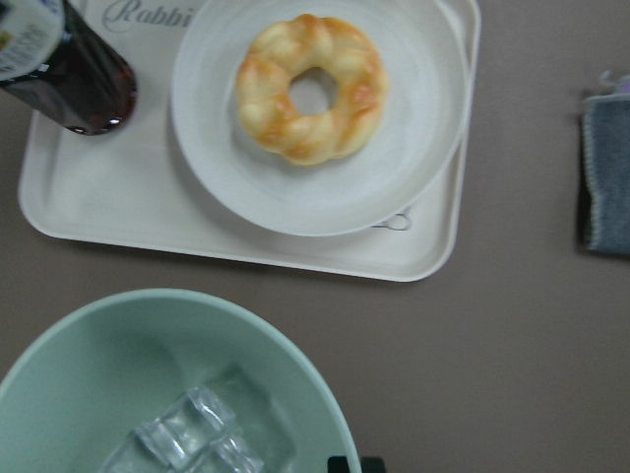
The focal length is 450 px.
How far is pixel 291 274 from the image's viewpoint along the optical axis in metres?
0.319

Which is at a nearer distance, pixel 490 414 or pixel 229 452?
pixel 229 452

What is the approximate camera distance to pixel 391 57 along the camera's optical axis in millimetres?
326

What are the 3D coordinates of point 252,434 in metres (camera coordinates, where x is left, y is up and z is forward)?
(0.027, -0.084, 0.192)

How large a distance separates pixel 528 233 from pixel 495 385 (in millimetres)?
108

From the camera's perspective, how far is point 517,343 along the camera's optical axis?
12.34 inches

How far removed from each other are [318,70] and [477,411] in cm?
26.3

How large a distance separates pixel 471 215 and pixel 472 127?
0.063 meters

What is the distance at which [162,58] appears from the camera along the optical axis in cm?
33.3

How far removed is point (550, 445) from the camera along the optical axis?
30.8cm

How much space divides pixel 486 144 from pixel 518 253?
0.264 ft

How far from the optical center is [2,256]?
1.064 feet

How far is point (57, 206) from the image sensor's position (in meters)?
0.324

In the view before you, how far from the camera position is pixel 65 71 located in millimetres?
257

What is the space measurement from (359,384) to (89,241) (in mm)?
215

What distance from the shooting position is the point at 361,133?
0.305 metres

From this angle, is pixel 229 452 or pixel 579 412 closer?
pixel 229 452

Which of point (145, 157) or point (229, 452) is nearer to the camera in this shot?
point (229, 452)

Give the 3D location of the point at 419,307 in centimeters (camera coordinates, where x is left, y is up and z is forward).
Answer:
(-7.2, -5.1, 31.6)

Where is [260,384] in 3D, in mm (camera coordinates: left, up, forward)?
(23, -63, 191)

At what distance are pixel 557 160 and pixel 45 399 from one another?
1.094 feet
